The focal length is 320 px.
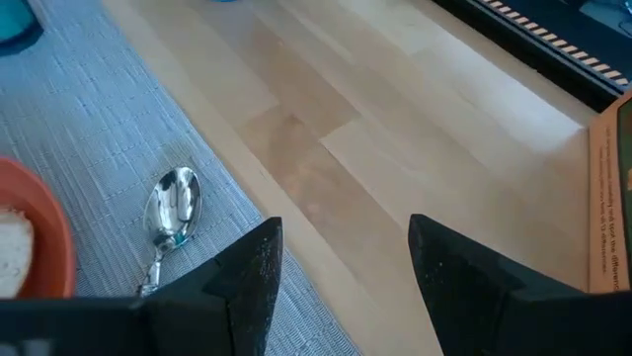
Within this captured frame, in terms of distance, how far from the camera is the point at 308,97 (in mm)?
280

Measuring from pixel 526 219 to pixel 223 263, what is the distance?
0.24 meters

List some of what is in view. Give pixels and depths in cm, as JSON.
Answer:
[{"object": "spoon", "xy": [166, 222], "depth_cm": 20.6}]

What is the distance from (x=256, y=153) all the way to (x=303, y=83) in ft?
0.28

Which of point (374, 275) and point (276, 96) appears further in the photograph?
point (276, 96)

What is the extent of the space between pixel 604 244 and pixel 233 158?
25.9 cm

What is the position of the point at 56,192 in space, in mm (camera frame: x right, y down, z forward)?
(-175, 11, 214)

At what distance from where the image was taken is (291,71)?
29.5cm

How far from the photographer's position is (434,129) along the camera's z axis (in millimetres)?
275

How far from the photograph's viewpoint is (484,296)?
67mm

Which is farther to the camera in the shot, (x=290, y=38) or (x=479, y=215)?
(x=290, y=38)

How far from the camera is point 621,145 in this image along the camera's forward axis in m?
0.23

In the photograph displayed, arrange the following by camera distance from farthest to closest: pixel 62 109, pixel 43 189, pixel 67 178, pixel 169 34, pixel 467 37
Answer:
pixel 467 37, pixel 169 34, pixel 62 109, pixel 67 178, pixel 43 189

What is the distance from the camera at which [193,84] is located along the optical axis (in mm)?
275

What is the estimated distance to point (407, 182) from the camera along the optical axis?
24.4 centimetres

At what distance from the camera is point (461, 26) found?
355mm

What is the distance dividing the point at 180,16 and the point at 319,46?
144 millimetres

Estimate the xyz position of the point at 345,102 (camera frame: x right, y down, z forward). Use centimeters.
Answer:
(2.6, -6.5, 28.2)
